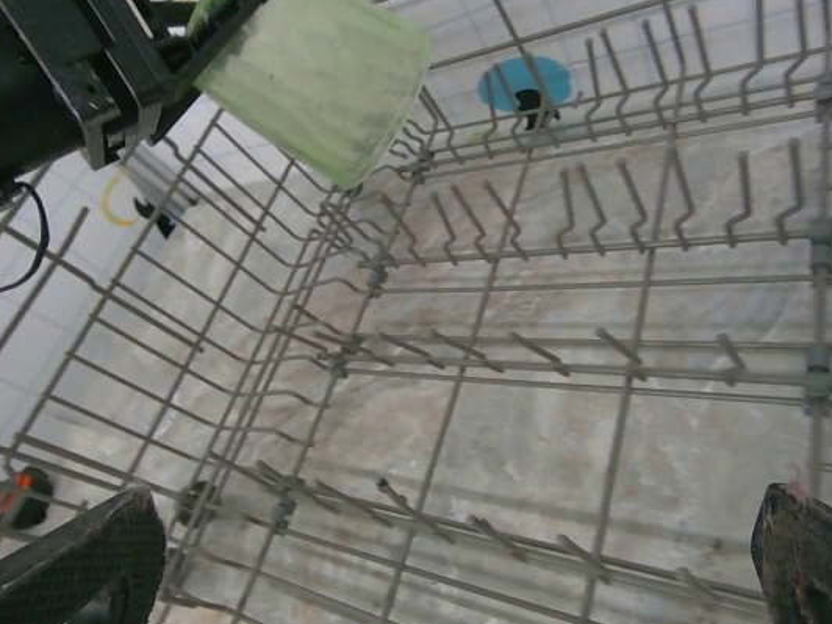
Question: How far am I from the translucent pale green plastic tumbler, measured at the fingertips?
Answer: roughly 8.3 inches

